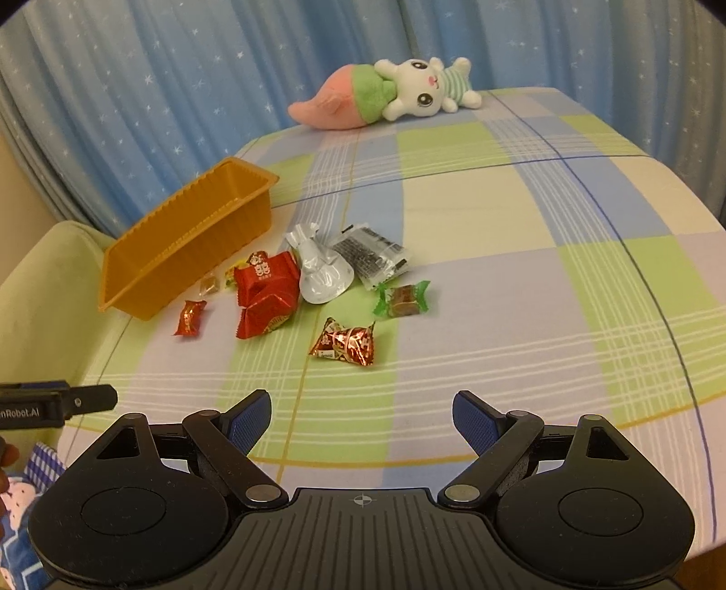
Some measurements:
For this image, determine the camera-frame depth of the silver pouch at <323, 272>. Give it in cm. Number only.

30.2

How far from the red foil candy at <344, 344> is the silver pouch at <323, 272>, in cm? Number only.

8.4

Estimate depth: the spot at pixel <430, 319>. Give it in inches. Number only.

10.2

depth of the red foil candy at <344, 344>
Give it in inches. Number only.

9.7

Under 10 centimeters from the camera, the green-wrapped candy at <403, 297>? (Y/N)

N

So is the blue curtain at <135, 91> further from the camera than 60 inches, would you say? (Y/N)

N

